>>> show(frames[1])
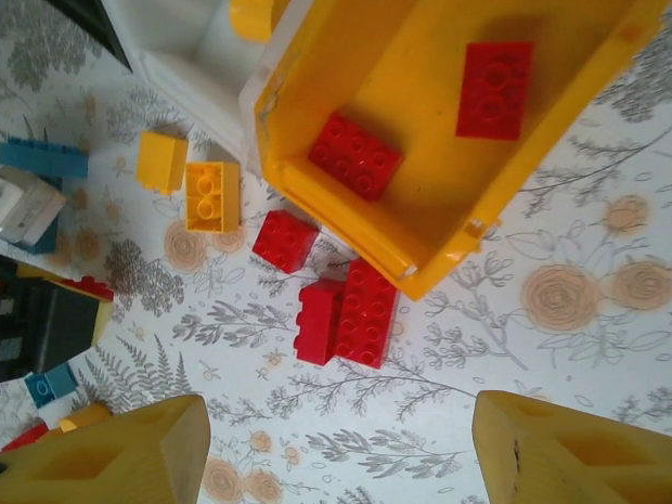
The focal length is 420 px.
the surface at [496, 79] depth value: 21.5 cm.
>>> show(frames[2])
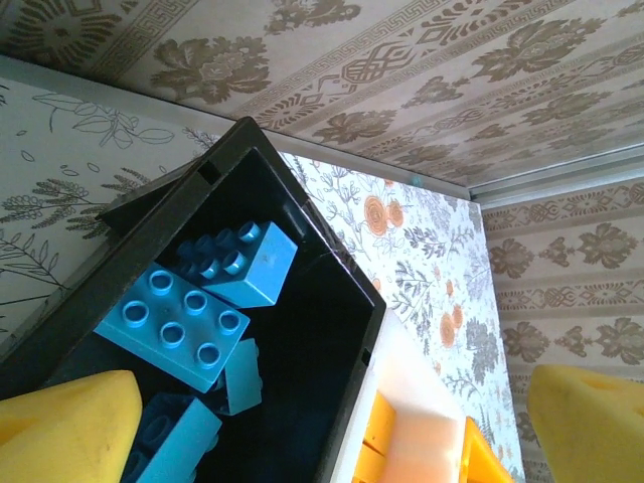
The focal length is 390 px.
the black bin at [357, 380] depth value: 18.0 cm.
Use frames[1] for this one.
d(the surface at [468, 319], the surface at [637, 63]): 16.1 cm.
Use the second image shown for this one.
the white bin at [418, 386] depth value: 24.5 cm.
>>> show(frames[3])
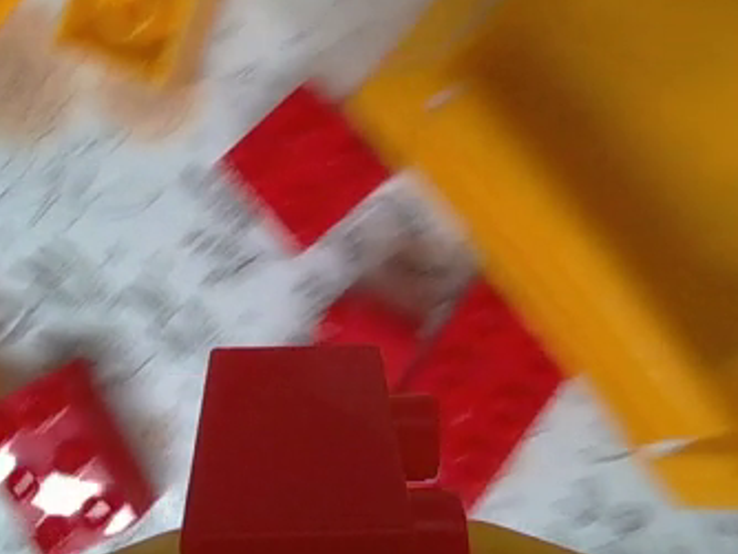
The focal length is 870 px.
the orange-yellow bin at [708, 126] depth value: 21.2 cm.
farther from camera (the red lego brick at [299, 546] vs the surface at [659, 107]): The surface at [659, 107].
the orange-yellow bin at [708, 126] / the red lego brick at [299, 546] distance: 17.5 cm.
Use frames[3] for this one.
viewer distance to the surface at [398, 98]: 18.5 cm.
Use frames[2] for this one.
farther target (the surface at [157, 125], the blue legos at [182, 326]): The surface at [157, 125].
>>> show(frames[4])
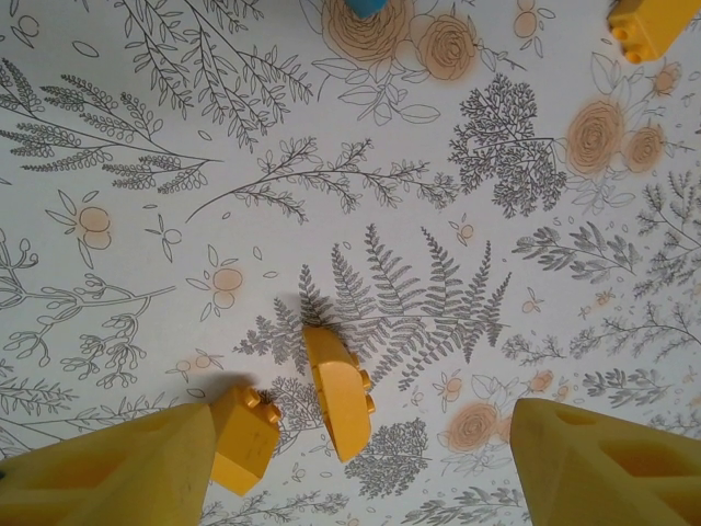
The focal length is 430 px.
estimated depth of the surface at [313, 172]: 19.1 cm.
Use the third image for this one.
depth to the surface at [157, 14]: 20.9 cm.
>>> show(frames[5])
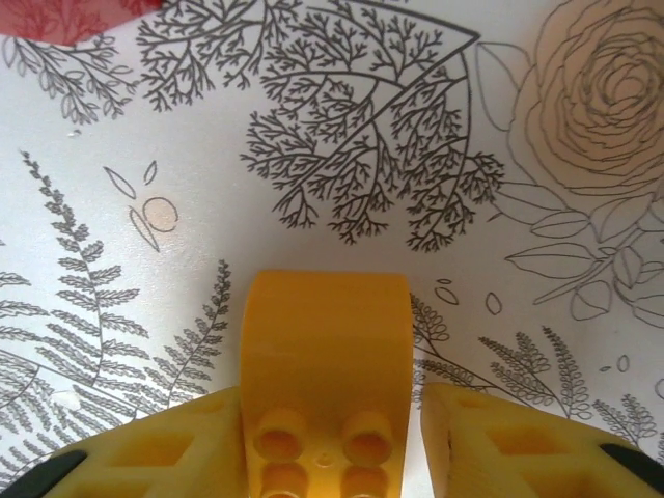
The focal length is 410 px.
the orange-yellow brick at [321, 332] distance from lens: 7.5 cm.
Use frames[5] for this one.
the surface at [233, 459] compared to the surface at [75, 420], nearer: The surface at [233, 459].
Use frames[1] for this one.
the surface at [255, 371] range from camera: 31.8 cm.
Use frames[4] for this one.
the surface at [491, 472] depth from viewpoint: 31.1 cm.
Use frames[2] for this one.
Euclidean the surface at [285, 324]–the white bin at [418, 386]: 9.7 cm.
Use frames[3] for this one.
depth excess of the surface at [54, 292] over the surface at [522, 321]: 3.5 cm.
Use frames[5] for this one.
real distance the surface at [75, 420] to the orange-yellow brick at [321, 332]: 7.6 cm.
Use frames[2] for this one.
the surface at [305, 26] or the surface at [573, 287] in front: The surface at [305, 26].
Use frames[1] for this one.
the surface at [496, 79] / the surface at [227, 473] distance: 34.1 cm.
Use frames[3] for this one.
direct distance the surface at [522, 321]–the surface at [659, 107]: 6.2 cm.
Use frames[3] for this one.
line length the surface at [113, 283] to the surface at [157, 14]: 7.8 cm.
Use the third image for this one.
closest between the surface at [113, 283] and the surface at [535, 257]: The surface at [535, 257].
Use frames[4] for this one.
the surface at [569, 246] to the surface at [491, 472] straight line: 17.5 cm.
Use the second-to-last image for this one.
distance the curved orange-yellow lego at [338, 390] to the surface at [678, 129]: 25.5 cm.
